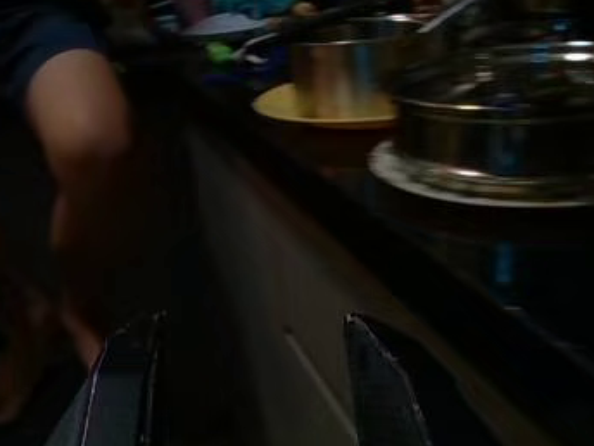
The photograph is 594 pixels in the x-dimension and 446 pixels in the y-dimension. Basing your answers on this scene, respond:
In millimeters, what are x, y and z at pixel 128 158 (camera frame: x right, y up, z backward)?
(-206, 80, -838)

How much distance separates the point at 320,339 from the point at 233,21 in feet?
2.583

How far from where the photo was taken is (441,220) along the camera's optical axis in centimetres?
38.2

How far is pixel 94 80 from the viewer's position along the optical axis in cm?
85.3

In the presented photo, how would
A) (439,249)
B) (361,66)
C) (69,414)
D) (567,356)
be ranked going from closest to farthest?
(69,414) → (567,356) → (439,249) → (361,66)

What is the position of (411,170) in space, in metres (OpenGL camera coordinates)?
(0.066, 0.031, -0.420)

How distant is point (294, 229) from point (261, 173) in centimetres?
11.4

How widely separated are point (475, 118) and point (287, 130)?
241mm

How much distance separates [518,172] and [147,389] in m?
0.327

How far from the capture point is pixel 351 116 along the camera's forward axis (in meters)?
0.574

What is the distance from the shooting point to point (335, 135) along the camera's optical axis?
561mm

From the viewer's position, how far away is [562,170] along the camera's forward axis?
14.63 inches

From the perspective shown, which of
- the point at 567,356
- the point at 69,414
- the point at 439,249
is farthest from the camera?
the point at 439,249

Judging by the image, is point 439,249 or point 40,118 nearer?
point 439,249

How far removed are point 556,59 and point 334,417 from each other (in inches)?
14.33

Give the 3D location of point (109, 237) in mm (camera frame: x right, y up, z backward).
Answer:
(-246, -19, -894)

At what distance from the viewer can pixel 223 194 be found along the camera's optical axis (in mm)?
937

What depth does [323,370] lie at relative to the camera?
2.114 ft

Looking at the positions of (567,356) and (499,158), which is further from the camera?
(499,158)

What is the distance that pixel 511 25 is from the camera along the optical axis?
2.506 feet

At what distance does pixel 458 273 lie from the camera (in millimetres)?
324

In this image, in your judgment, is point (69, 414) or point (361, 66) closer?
point (69, 414)
